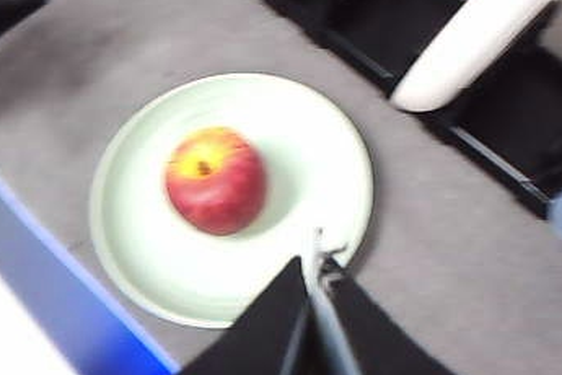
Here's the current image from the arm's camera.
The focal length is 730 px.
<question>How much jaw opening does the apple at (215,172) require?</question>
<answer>71 millimeters</answer>
